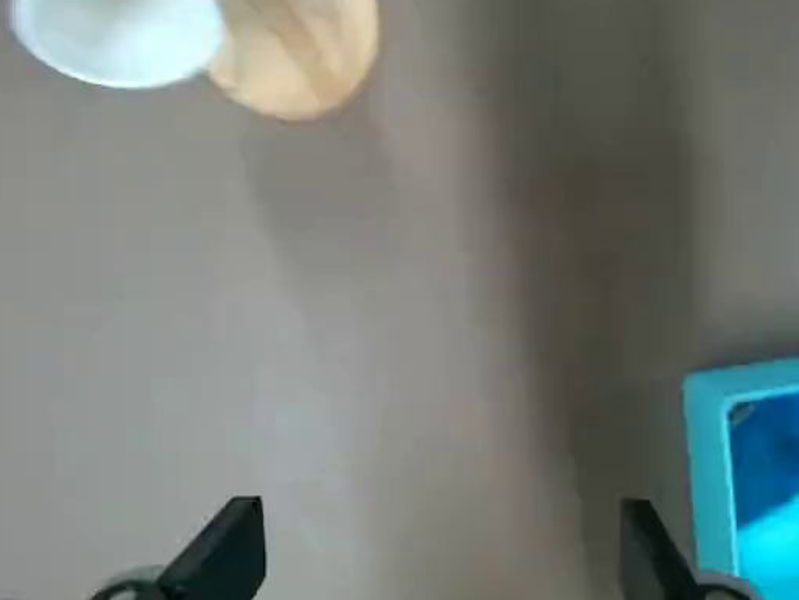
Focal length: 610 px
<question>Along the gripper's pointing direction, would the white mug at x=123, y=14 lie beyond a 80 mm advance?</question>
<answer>Yes.</answer>
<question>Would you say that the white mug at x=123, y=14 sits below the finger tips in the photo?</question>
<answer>No.</answer>
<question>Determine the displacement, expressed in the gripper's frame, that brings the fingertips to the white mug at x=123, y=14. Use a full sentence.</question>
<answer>In gripper coordinates, the offset from the fingertips to the white mug at x=123, y=14 is 18.4 cm left, 18.7 cm up and 18.6 cm forward.</answer>
